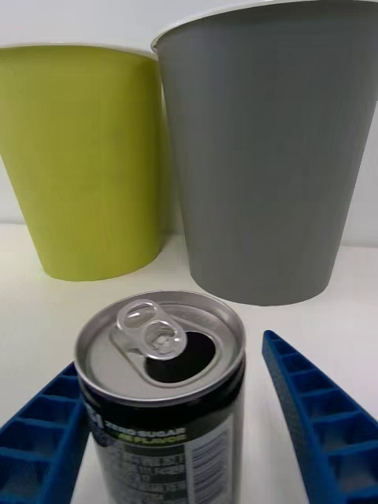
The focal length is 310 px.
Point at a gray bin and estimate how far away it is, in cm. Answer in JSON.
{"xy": [268, 135], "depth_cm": 22.5}
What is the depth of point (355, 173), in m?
0.271
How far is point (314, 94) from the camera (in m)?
0.211
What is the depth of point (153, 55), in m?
0.300
